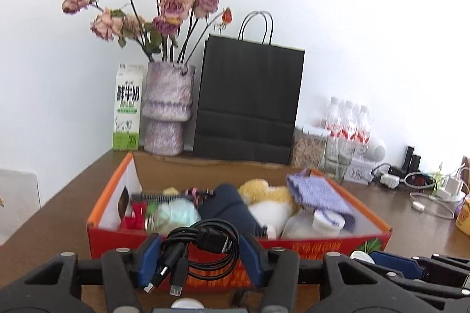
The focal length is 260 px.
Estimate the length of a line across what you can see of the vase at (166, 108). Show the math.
True span ≈ 12.6 cm
Endpoints: (143, 105), (191, 112)
Span in the image = √((191 - 143)² + (112 - 105)²) = 49 px
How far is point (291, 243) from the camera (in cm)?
21.2
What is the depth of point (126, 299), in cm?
6.5
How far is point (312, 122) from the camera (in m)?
0.727
